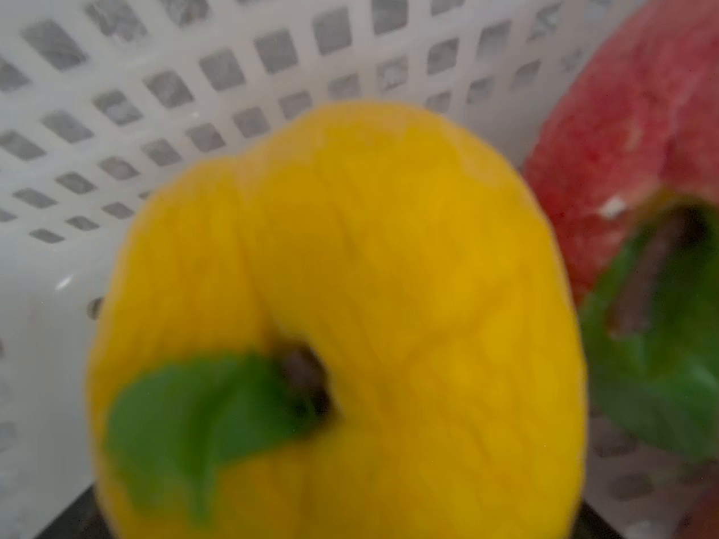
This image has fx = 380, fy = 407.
> So how far away from us is the spot at pixel 37,161 in this picture?
0.085 meters
> what is distance between the spot at pixel 68,2 and the spot at pixel 26,495
0.130 meters
> Compute the depth of the spot at pixel 420,9 in camera coordinates.
0.083 meters
> How far does the camera sit from the spot at pixel 26,495?
0.113 meters
> What depth does the camera see the spot at pixel 68,2 at?
0.058 meters
